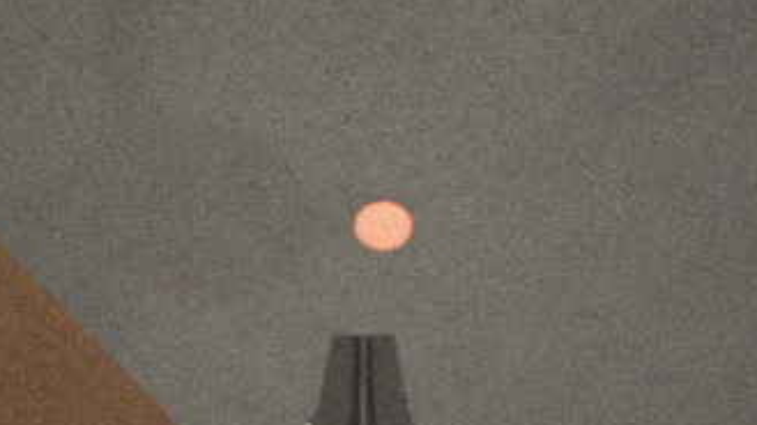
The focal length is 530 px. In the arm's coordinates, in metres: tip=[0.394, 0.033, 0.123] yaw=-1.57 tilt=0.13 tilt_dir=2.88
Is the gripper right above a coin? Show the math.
Coin: at (383, 223)
Spot straight below the gripper: (369, 218)
Offset right in the image: about 0.006 m
Offset up in the image: about -0.003 m
Image right, in the arm's axes = (cos(yaw), sin(yaw)) = (cos(-1.57), sin(-1.57)) = (0.001, -1.000)
Image up, in the arm's axes = (-sin(yaw), cos(yaw)) = (1.000, 0.001)
Move = offset right * image right + offset up * image up = 0.006 * (0.001, -1.000) + (-0.003) * (1.000, 0.001) = (-0.003, -0.006) m
Goal = tip + move = (0.394, 0.033) + (-0.003, -0.006) = (0.391, 0.027) m
Distance to move = sqrt((-0.003)^2 + (-0.006)^2) = 0.007 m
Lined up (within 0.02 m)? 0.007 < 0.02, so yes
